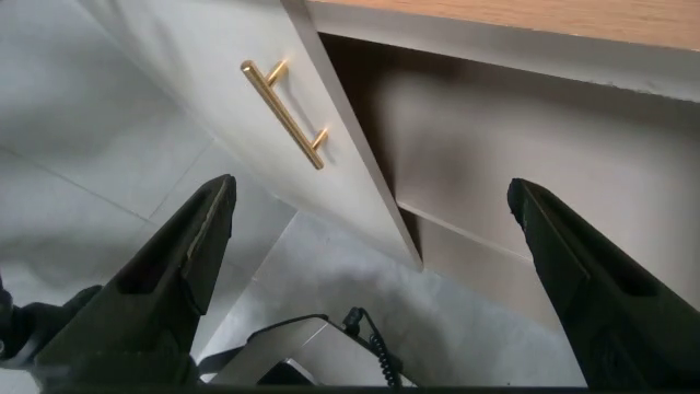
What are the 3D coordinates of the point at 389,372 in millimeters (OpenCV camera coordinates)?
(85, 377, 774)

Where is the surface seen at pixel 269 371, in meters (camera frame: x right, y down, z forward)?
(-0.177, 0.380, 0.783)

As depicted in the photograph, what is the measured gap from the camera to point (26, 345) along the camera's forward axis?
1.425ft

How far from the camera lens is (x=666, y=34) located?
0.134 meters

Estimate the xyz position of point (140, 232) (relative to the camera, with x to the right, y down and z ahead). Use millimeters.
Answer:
(-459, 75, 778)

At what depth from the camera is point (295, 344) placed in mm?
817

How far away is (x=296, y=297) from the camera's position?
111.9 centimetres

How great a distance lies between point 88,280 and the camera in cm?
74.9

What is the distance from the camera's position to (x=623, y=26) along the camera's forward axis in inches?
5.53

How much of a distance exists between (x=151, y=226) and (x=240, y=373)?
378 millimetres

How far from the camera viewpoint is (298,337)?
0.824 m

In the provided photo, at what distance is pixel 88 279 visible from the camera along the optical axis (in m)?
0.751

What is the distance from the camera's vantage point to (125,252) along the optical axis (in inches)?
30.71
